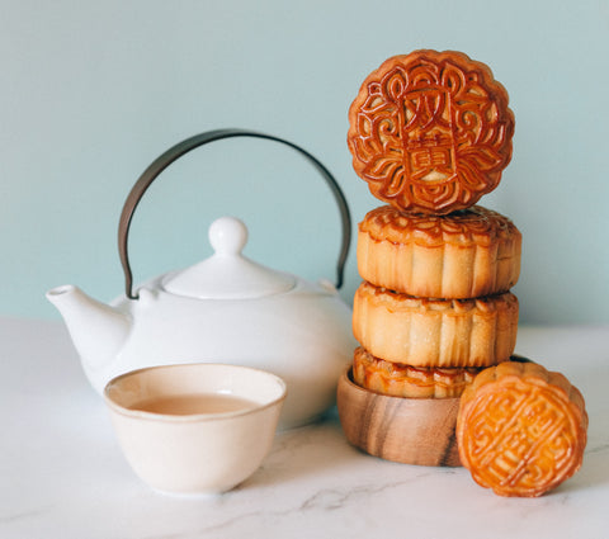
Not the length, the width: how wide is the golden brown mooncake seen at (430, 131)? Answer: approx. 81 millimeters
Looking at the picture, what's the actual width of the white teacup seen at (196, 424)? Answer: approx. 74 millimeters
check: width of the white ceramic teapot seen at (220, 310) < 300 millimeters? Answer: yes
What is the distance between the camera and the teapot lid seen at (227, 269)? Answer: approx. 689 millimeters
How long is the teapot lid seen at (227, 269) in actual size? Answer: approx. 71 millimeters
